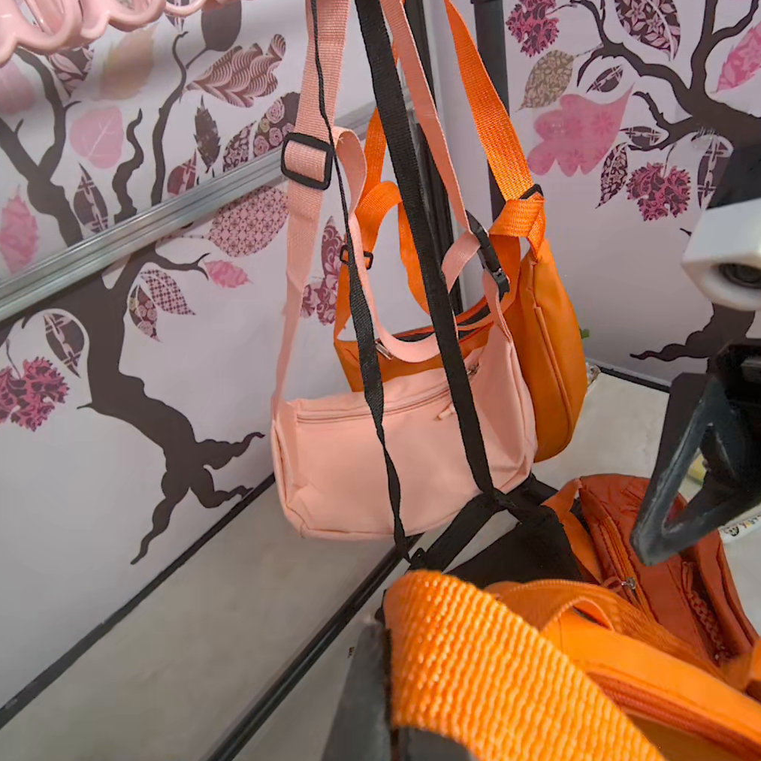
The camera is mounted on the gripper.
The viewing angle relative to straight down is 54°.
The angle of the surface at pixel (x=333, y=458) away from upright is 71°.
